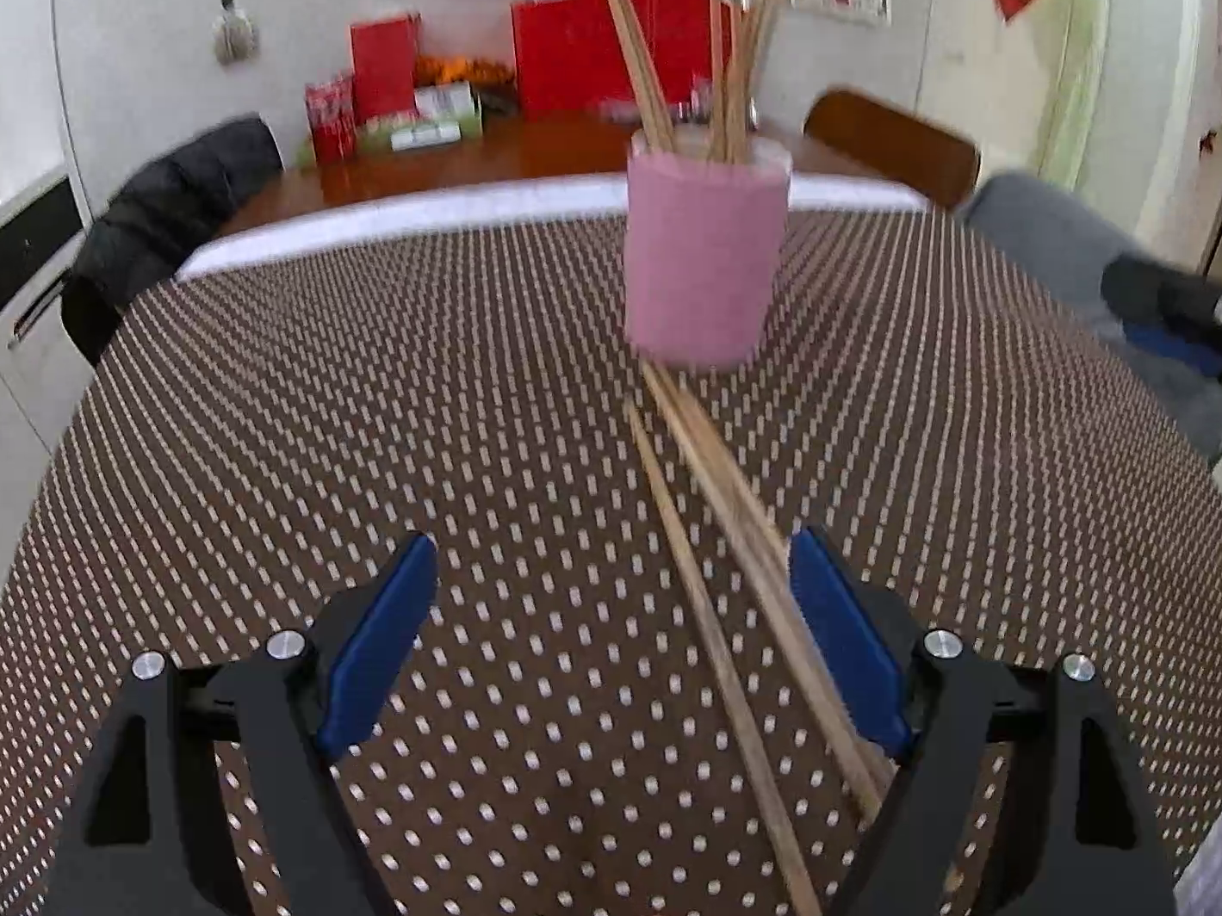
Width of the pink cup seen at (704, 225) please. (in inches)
Approx. 3.2 inches
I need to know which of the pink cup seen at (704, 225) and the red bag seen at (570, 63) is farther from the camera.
The red bag
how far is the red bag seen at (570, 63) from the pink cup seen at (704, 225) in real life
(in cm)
Approx. 68.0 centimeters
